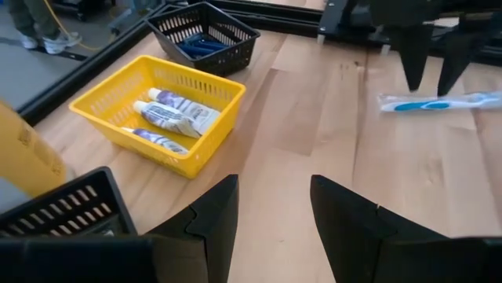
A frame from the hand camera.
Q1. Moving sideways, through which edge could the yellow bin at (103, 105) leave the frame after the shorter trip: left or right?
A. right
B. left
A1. B

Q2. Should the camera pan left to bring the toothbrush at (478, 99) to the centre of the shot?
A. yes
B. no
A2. B

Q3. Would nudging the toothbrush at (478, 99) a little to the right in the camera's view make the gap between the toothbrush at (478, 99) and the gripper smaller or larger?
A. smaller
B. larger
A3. B

